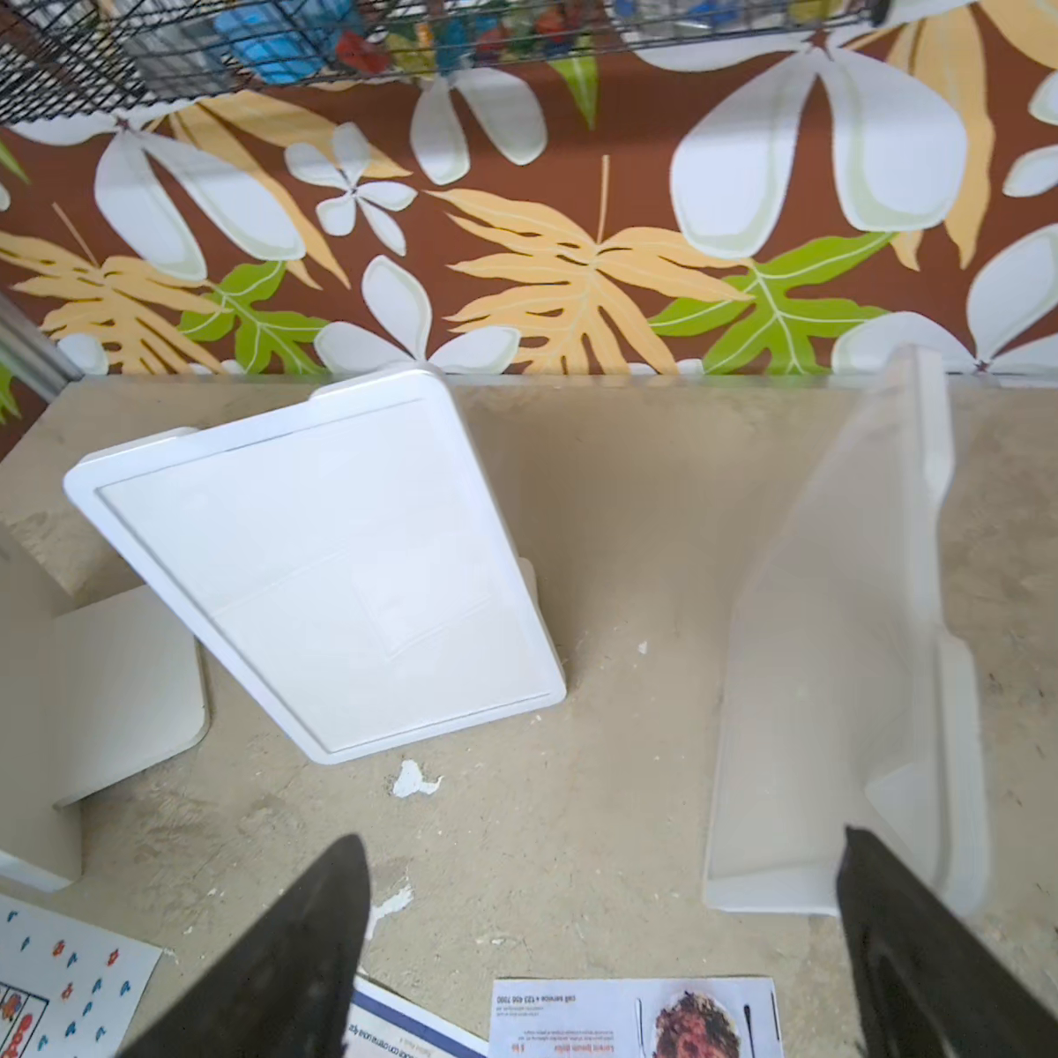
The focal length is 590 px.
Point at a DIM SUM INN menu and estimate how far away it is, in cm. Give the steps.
Position in the image: (718, 1016)
Opposite edges: (491, 1017), (778, 1017)
Span in pixels = 778 - 491 = 287 px
Actual span: about 14.2 cm
Depth = focal length * actual span / span in pixels = 590 * 14.2 / 287 = 29.2 cm
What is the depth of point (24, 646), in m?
0.40
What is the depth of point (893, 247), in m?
0.42
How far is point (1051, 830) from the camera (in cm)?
30.4
